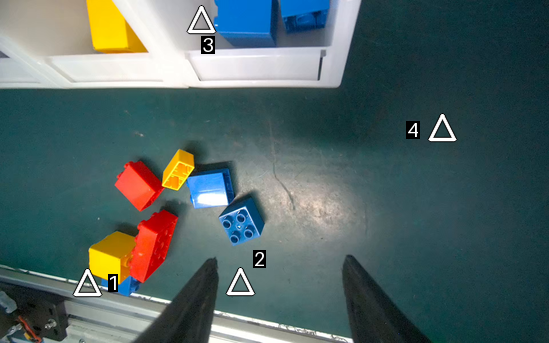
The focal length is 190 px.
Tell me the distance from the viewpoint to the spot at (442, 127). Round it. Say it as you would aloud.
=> sixteen centimetres
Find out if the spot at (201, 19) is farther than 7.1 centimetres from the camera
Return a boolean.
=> true
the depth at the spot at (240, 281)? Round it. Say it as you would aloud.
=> twenty-two centimetres
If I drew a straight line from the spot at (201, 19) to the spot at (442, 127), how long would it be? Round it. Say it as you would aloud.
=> twenty-one centimetres
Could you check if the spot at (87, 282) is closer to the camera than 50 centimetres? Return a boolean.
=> true
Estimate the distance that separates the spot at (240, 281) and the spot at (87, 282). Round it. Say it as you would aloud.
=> twenty-two centimetres
